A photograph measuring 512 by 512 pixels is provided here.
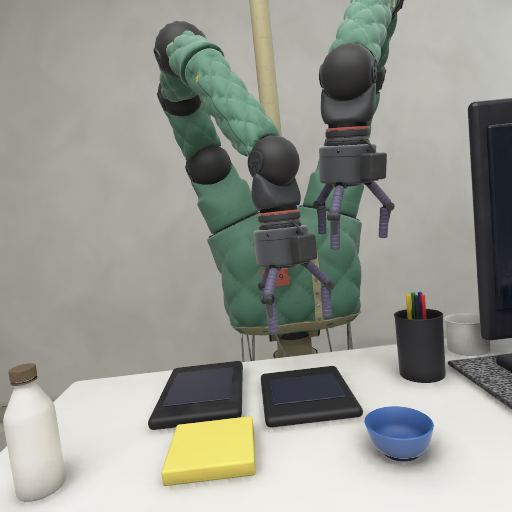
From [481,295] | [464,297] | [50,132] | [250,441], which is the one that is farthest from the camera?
[464,297]

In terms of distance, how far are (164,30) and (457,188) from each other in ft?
6.811

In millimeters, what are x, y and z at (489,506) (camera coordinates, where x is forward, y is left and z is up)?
(350, -205, -220)

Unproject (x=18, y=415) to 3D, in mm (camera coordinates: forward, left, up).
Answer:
(417, 248, -166)

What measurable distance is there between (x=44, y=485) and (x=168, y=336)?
6.400ft

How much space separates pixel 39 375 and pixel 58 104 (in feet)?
5.096

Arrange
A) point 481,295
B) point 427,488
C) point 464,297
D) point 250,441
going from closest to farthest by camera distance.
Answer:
point 427,488 < point 250,441 < point 481,295 < point 464,297

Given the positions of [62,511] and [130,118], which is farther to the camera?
[130,118]

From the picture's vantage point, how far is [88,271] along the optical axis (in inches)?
90.35

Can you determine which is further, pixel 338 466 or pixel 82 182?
pixel 82 182

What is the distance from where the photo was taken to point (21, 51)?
85.76 inches

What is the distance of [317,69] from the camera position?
7.325 ft

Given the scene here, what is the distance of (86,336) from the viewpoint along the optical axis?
232.8cm

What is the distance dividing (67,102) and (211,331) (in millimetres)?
1516

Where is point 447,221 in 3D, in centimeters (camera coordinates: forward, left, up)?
(233.1, -111.7, 20.1)

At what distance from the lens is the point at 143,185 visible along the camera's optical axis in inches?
89.02

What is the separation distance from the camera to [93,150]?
2236 millimetres

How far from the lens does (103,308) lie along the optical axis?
231.6cm

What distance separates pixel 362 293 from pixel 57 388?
6.168 ft

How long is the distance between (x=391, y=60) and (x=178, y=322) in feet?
6.299

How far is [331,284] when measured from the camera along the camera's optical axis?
0.606m

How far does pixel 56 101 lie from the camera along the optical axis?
2.207m

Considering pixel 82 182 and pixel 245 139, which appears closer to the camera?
pixel 245 139
